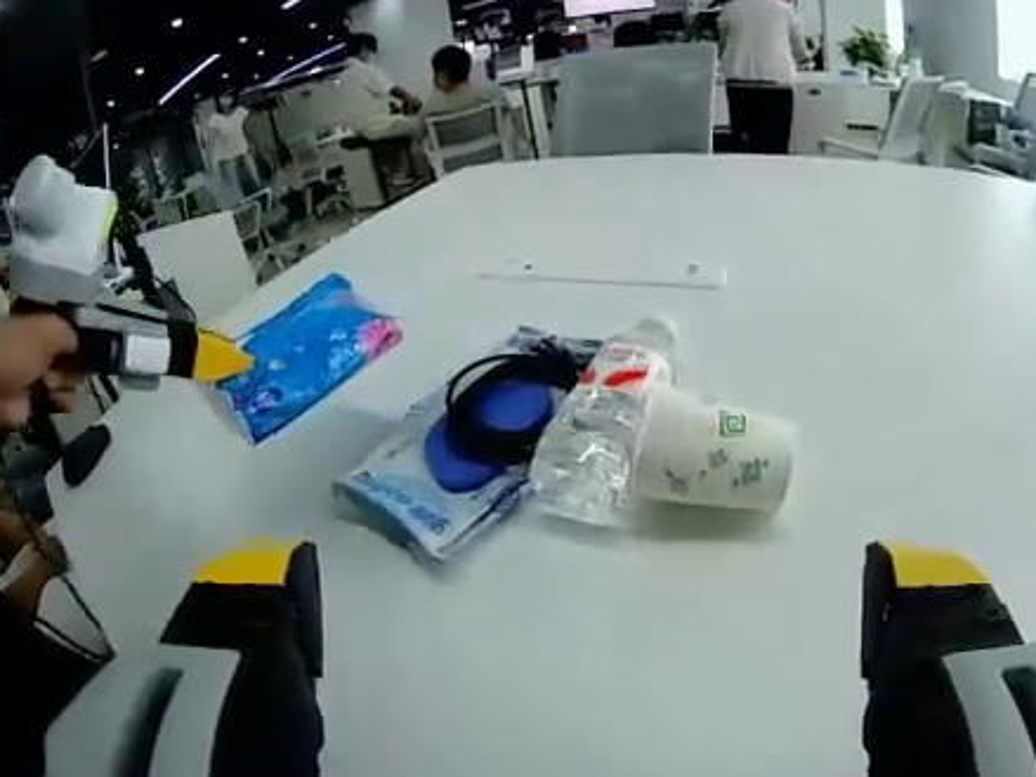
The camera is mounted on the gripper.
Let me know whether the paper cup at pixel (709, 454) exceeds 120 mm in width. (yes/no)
no
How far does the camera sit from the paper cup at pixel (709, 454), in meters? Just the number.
0.251
